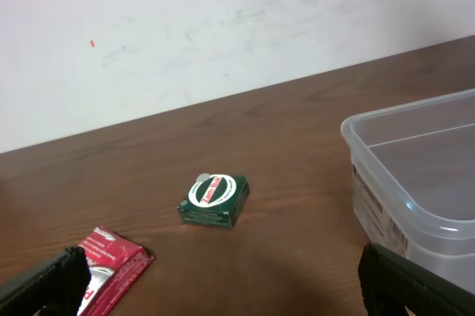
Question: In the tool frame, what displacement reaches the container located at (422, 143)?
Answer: right by 20.5 centimetres, then down by 3.8 centimetres, then forward by 18.8 centimetres

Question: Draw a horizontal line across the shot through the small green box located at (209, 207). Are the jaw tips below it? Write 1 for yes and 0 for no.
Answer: 1

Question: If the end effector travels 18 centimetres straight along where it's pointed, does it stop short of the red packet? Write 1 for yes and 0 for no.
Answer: 0

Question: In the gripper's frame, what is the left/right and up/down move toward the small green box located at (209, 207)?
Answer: left by 0.7 centimetres, then down by 11.1 centimetres

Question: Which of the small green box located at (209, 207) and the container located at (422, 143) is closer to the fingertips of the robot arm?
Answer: the small green box

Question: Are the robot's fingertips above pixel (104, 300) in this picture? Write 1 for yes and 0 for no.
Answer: 1

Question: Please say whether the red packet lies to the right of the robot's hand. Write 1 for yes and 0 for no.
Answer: 0

